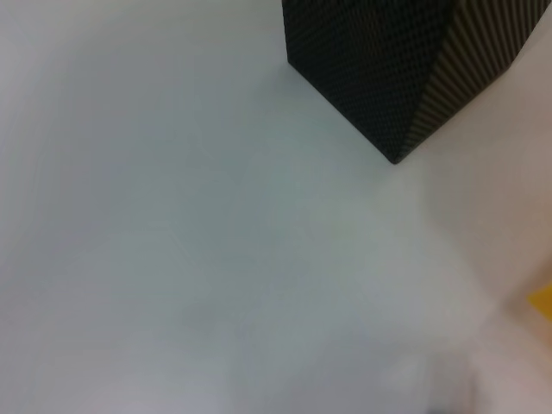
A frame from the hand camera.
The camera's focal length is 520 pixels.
Operator: Identify whichever of the point at (347, 21) and the point at (40, 389) lies farther from the camera.
1: the point at (40, 389)
2: the point at (347, 21)
Robot: 1
Operator: I need to know: is the point at (250, 291) over 49 cm from the camera?
1: Yes
2: No
Robot: 2
Operator: Give the depth of the point at (65, 329) relative to the camera.
1: 14 cm
2: 9 cm
3: 21 cm
Robot: 3
Operator: Find the depth of the point at (380, 106).
1: 19 cm
2: 12 cm
Robot: 1
Operator: what is distance of the point at (26, 304) to the camera
1: 21 cm
2: 14 cm
Robot: 1
